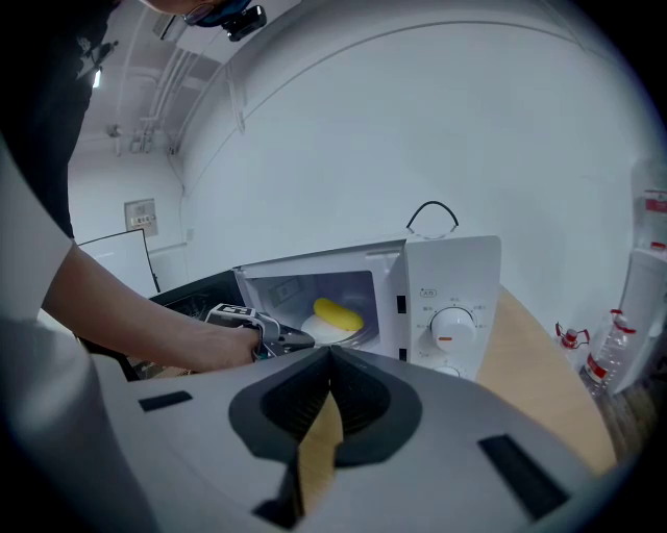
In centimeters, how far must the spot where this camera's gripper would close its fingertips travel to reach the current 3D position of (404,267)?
10.3

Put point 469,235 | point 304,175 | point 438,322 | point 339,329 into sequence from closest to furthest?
1. point 469,235
2. point 438,322
3. point 339,329
4. point 304,175

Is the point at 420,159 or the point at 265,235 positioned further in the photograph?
the point at 265,235

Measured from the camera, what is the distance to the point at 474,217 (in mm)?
459

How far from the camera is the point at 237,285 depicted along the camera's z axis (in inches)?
11.39

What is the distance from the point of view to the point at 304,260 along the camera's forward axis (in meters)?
0.207

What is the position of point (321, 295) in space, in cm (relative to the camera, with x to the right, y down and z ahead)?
(-4.0, 9.1, 51.2)

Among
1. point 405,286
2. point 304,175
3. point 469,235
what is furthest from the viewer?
point 304,175

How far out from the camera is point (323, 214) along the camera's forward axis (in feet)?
2.421

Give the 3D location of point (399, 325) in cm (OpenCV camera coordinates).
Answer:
(7.6, 6.7, 16.8)

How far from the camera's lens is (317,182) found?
705 mm

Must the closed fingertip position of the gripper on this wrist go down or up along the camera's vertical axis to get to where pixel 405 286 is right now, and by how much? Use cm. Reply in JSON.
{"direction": "up", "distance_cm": 3.3}

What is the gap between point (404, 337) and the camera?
0.167m

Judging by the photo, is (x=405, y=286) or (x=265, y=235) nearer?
(x=405, y=286)

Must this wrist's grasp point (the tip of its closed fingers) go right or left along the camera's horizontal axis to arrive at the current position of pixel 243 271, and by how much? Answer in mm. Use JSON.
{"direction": "left", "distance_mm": 173}

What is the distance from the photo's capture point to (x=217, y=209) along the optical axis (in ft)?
3.851

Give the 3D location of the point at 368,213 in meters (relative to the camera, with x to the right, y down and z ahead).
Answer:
(0.149, -0.230, 0.643)

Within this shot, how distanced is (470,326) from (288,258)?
222 millimetres

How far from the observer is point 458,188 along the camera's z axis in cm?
46.0

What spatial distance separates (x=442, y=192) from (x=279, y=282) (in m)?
0.650

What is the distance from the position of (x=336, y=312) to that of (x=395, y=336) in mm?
178

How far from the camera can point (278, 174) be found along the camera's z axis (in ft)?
2.591

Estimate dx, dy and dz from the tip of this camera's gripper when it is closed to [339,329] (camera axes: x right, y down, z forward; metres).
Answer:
(0.019, 0.075, 0.205)

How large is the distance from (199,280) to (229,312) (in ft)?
0.360

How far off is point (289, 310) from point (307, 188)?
606 millimetres

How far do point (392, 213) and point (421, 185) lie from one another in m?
0.160

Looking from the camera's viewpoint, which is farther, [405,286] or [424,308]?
[405,286]
